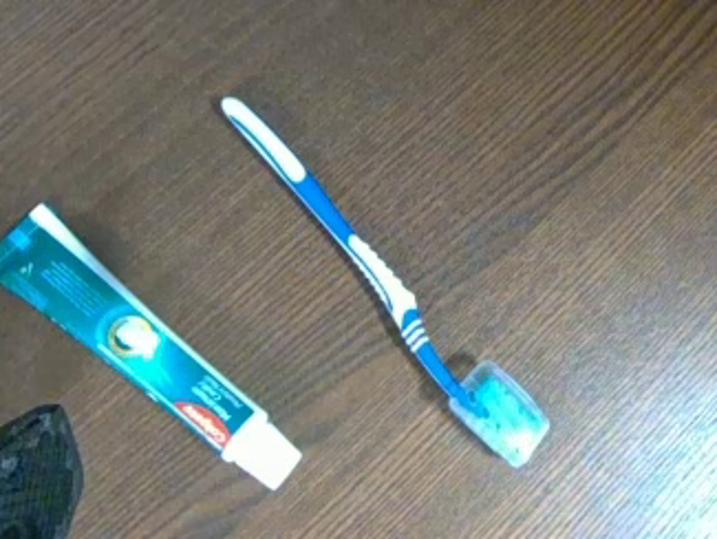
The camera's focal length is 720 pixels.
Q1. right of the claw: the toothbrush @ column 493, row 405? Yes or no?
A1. Yes.

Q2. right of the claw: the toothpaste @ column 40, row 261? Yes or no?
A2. No.

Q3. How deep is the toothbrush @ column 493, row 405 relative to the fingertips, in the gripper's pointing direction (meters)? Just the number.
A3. 0.140

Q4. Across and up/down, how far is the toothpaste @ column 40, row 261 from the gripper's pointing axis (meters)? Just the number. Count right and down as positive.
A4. (-0.148, 0.071)

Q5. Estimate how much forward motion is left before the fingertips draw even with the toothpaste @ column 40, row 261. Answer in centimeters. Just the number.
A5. 16.6

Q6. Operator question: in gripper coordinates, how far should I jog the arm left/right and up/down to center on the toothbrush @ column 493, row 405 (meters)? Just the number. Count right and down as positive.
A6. (0.027, 0.118)

